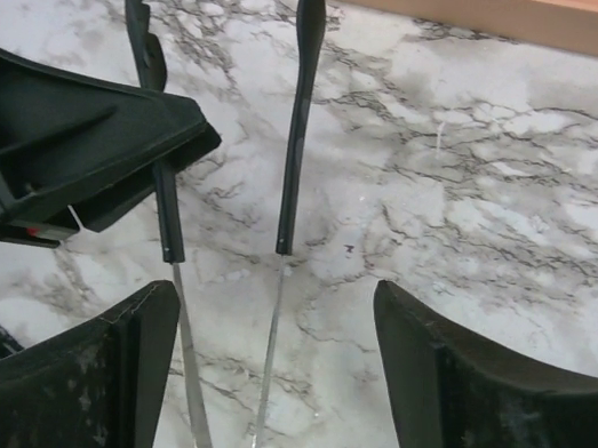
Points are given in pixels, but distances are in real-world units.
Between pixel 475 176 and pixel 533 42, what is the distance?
0.092m

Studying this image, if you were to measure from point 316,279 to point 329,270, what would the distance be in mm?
11

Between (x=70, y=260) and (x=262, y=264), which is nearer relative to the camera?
(x=262, y=264)

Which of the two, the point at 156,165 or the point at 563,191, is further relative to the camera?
the point at 563,191

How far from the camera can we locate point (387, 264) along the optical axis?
291 millimetres

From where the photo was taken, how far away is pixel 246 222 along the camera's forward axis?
1.087 feet

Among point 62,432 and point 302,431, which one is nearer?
point 62,432

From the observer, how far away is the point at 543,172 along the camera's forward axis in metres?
0.269

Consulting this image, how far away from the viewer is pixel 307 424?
0.955ft

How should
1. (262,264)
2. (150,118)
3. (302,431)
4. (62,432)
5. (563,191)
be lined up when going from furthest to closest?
(262,264)
(302,431)
(563,191)
(150,118)
(62,432)

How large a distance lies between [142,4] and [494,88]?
215 millimetres

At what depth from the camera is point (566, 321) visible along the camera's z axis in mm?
252

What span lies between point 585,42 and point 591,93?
29 mm

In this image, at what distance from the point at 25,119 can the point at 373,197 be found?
0.204m

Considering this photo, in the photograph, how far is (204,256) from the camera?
33.9 cm

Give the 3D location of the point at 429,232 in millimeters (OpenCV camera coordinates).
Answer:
(83, 6, 286)

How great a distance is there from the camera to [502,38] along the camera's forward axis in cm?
29.1

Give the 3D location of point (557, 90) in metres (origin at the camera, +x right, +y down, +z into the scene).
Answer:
(0.157, -0.081, 0.275)

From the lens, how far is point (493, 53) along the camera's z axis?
291 millimetres

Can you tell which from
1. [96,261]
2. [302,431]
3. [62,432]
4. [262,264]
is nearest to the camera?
[62,432]

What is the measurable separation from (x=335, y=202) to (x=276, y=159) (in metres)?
0.057

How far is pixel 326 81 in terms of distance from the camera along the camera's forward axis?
0.329 m

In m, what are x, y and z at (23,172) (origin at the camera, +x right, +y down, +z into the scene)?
(-0.109, -0.021, 0.174)
